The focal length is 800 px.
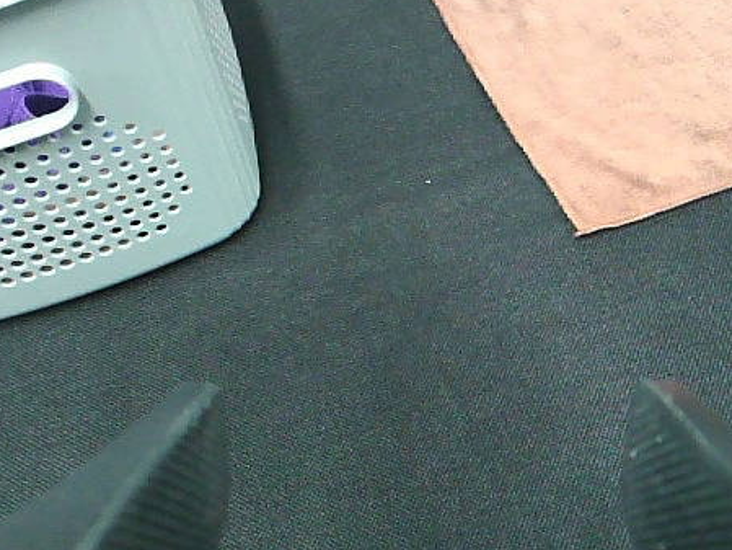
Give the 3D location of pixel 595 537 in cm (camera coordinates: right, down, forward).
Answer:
(9.7, 11.0, 34.2)

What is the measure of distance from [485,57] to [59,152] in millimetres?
287

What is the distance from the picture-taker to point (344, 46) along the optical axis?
0.568 meters

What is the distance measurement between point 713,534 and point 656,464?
1.7cm

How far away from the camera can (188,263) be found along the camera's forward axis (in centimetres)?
46.7

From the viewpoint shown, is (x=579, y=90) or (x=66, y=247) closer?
(x=66, y=247)

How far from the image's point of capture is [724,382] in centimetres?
37.6

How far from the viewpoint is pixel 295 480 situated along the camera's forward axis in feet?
1.243

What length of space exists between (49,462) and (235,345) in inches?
3.96

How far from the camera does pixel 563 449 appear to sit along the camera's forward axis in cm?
36.7

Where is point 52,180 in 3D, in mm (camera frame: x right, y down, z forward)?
(-149, -46, 397)

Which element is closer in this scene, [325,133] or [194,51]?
[194,51]

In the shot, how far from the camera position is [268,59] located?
56.9cm

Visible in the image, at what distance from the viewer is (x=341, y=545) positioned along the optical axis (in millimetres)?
358

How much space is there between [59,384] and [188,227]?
102 millimetres

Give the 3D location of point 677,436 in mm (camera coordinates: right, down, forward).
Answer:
(39, 20, 99)

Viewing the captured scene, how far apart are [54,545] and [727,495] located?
0.224 feet

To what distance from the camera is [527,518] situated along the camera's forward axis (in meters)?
0.351

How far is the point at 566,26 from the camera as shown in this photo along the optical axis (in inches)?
21.60

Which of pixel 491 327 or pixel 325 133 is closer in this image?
pixel 491 327

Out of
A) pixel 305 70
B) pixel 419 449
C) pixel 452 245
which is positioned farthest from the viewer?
pixel 305 70

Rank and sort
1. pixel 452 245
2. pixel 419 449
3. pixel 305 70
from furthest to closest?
1. pixel 305 70
2. pixel 452 245
3. pixel 419 449

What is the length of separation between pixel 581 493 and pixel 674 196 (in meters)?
0.187
